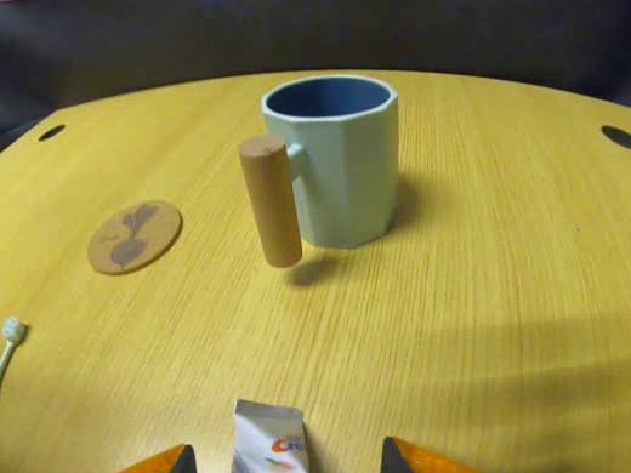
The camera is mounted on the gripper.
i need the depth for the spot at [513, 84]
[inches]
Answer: 18.5
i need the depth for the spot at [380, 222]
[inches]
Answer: 9.8
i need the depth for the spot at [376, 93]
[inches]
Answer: 8.8
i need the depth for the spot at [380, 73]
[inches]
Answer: 20.0
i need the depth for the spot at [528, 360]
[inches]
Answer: 7.0
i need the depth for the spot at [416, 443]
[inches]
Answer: 6.0
